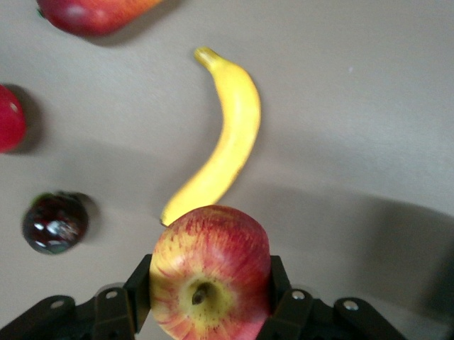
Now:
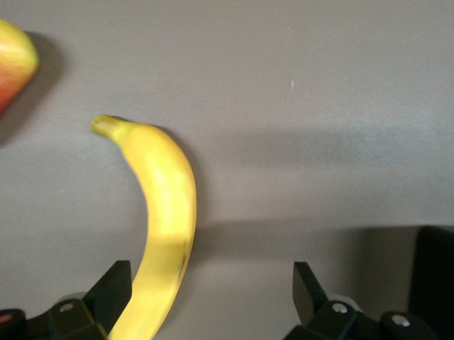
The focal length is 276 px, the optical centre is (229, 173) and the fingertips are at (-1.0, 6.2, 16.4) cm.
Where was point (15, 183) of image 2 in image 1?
[120, 79]
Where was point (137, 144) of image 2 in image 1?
[229, 77]
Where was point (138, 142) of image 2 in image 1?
[231, 76]
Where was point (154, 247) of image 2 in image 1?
[219, 155]
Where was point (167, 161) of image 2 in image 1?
[248, 98]
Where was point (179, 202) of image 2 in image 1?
[247, 130]
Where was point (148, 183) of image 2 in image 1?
[229, 108]
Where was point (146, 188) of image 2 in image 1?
[226, 111]
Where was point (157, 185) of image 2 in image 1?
[235, 112]
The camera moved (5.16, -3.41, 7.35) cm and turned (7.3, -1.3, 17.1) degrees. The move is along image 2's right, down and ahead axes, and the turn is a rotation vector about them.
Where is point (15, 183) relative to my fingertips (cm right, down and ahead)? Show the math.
Match in image 1: (120, 79)
Lens distortion: small
Corrected for the turn = (120, 79) rotated by (-7.3, 1.3, -17.1) degrees = (113, 150)
Parallax in x = 113 - 15 = 98 px
Pixels from centre = 113 - 229 = -116 px
Depth = (focal length * move right - pixels from centre * move ahead) / parallax = (276 * 5.16 - (-116) * 7.35) / 98 = (1424.16 - (-852.6)) / 98 = 2276.76 / 98 = 23.2 cm
Right of the camera ~ -18.2 cm
Down from the camera ~ 0.9 cm
From the fingertips = (right, down, depth) - fingertips = (-18.2, 0.9, 23.2) - (-1.0, 6.2, 16.4) = (-17.2, -5.3, 6.8) cm
If I closed now, would that point be between the fingertips? no
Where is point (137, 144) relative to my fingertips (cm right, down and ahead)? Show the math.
Match in image 1: (229, 77)
Lens distortion: small
Corrected for the turn = (229, 77) rotated by (-7.3, 1.3, -17.1) degrees = (213, 118)
Parallax in x = 213 - 137 = 76 px
Pixels from centre = 213 - 229 = -16 px
Depth = (focal length * move right - pixels from centre * move ahead) / parallax = (276 * 5.16 - (-16) * 7.35) / 76 = (1424.16 - (-117.6)) / 76 = 1541.76 / 76 = 20.3 cm
Right of the camera = (x - centre x) * depth / focal length = (137 - 229) * 20.3 / 276 = -6.8 cm
Down from the camera = (y - centre y) * depth / focal length = (144 - 173) * 20.3 / 276 = -2.1 cm
From the fingertips = (right, down, depth) - fingertips = (-6.8, -2.1, 20.3) - (-1.0, 6.2, 16.4) = (-5.8, -8.3, 3.9) cm
If I closed now, would that point be between the fingertips? no
